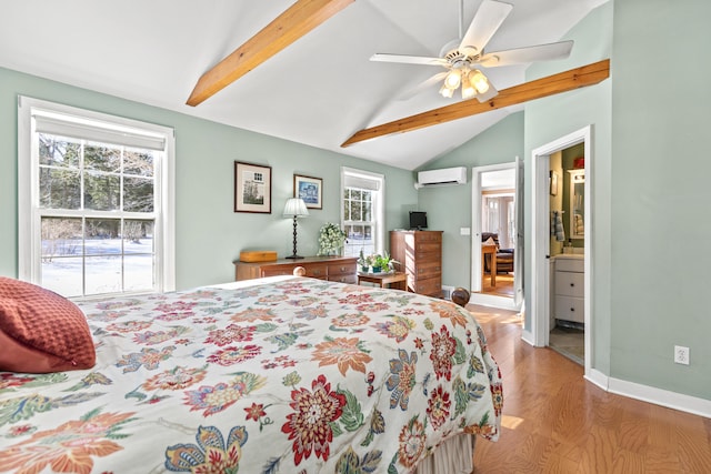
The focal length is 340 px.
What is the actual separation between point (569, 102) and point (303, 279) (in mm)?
2719

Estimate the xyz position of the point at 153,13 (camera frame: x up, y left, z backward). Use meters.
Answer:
(1.44, 1.30, -2.18)

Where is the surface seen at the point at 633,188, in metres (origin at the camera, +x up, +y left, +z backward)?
(0.35, -1.97, -2.38)

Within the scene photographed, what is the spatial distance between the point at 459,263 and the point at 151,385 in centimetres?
530

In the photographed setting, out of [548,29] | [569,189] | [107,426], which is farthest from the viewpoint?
[569,189]

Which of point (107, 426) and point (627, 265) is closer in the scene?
point (107, 426)

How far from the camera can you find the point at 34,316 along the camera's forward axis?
88 cm

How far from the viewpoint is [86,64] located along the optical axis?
2.36 meters

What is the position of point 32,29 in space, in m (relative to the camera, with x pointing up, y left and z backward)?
(1.28, 1.99, -2.07)

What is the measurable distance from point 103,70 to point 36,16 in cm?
45

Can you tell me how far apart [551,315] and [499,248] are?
5225 millimetres

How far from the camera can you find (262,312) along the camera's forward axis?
1479 millimetres

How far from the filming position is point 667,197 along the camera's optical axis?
2.25 meters

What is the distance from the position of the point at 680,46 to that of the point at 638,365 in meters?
2.17

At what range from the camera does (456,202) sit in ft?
18.5

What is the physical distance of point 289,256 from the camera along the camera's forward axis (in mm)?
4012

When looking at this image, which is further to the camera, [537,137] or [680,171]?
[537,137]

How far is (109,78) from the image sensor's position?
98.7 inches

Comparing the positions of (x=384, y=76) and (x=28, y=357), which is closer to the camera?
(x=28, y=357)

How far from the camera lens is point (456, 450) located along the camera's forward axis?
1506 millimetres

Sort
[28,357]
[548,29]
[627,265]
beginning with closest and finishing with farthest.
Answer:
[28,357], [627,265], [548,29]

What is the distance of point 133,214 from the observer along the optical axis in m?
2.88

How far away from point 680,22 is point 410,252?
3.70 metres
